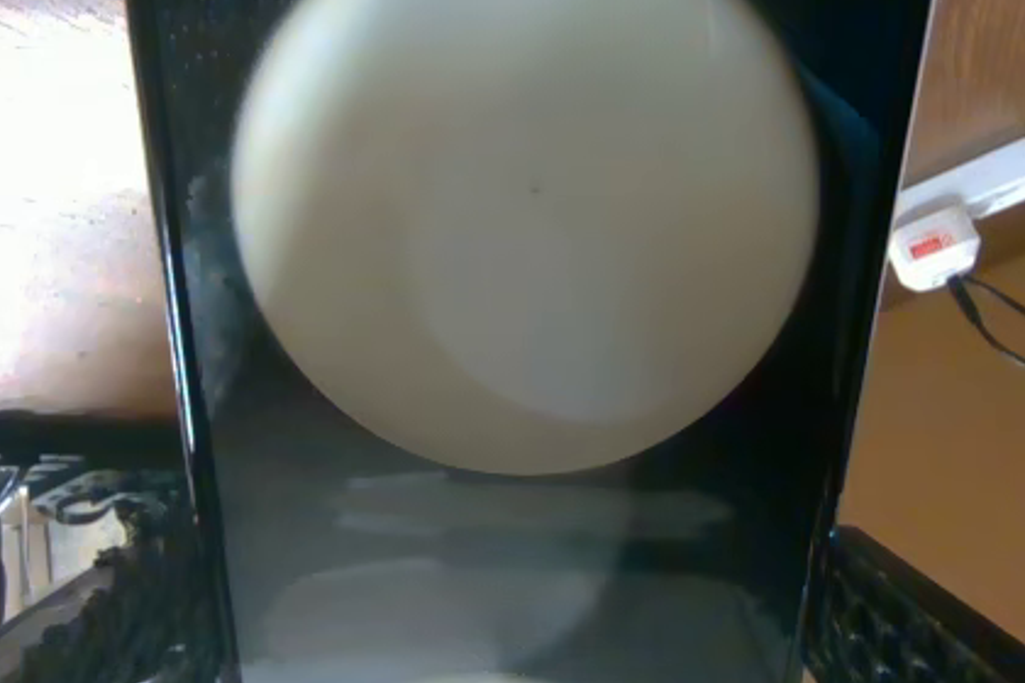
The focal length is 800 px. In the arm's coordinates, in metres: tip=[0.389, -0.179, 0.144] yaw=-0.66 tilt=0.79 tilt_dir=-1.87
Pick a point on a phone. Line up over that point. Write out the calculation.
Phone: pixel (528, 284)
Spot straight below the gripper: (520, 564)
Error right in the image ≈ 0.008 m
Error up in the image ≈ 0.027 m
Image right, in the arm's axes = (cos(yaw), sin(yaw)) = (cos(-0.66), sin(-0.66)) = (0.790, -0.613)
Image up, in the arm's axes = (-sin(yaw), cos(yaw)) = (0.613, 0.790)
Move = error right * image right + error up * image up = 0.008 * (0.790, -0.613) + 0.027 * (0.613, 0.790) = (0.023, 0.016) m
Target = tip + move = (0.389, -0.179) + (0.023, 0.016) = (0.412, -0.163) m
Distance to move = sqrt(0.023^2 + 0.016^2) = 0.028 m
Lined up before moving (within 0.02 m)? 0.028 >= 0.02, so no
